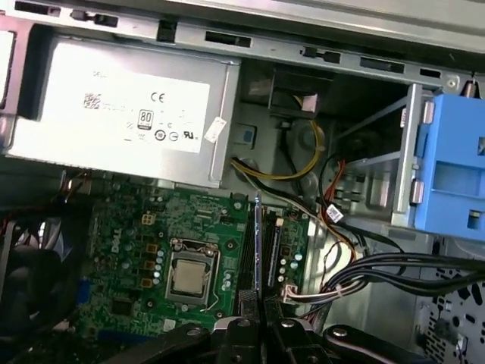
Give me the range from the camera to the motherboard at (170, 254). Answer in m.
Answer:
0.318
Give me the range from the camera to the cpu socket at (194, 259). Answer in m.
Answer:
0.315
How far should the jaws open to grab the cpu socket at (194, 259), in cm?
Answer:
4.7
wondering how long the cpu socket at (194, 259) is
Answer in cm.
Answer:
6.7
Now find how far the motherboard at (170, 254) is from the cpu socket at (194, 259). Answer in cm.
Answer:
2.6
